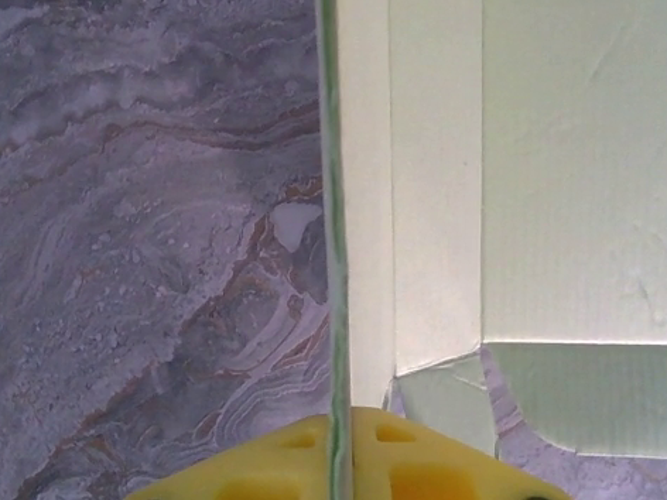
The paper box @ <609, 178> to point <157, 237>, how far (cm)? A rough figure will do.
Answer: 18
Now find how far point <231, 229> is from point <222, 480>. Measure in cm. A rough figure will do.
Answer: 17
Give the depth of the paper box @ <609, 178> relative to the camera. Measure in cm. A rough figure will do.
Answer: 19
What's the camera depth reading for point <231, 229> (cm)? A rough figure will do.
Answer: 23
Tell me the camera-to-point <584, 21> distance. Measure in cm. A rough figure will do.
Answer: 19
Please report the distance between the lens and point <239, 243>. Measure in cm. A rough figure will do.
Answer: 23
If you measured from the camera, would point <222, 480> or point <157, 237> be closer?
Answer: point <222, 480>
